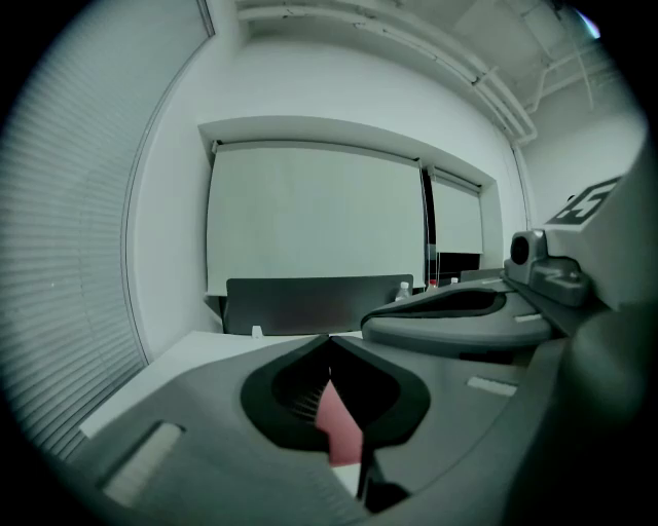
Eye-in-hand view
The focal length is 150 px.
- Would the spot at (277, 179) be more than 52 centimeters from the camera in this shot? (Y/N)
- Y
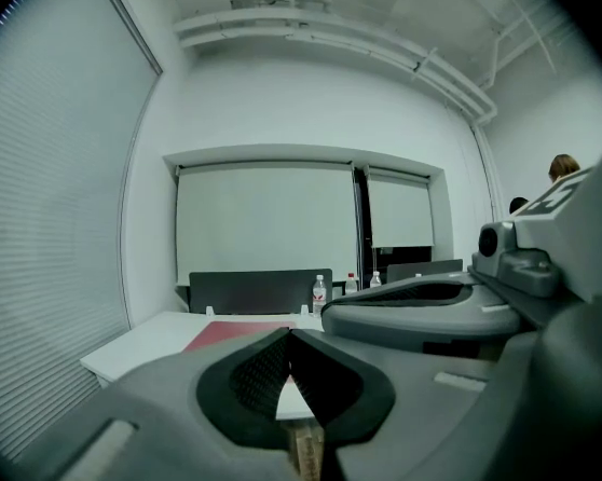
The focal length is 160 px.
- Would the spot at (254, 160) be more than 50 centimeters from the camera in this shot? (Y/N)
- Y
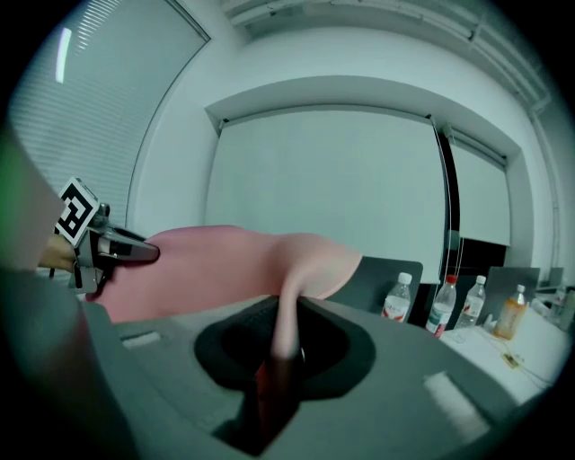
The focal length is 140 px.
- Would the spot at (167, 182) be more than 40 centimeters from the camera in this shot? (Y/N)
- Y
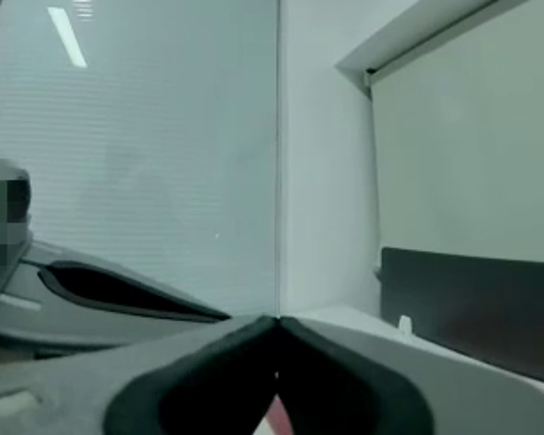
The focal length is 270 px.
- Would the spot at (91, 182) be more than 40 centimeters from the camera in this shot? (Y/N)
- Y
